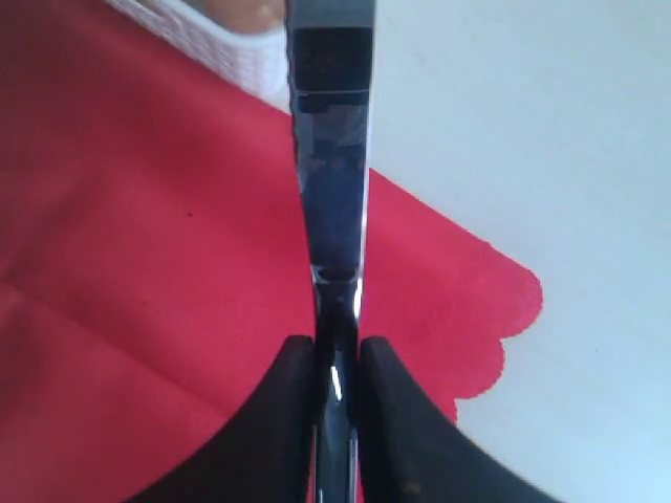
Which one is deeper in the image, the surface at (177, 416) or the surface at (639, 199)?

the surface at (639, 199)

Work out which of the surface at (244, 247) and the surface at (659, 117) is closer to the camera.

the surface at (244, 247)

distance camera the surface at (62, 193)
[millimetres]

about 225 millimeters

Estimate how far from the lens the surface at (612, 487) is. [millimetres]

about 256 millimeters

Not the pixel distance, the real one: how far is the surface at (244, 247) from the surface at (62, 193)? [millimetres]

about 81 millimeters

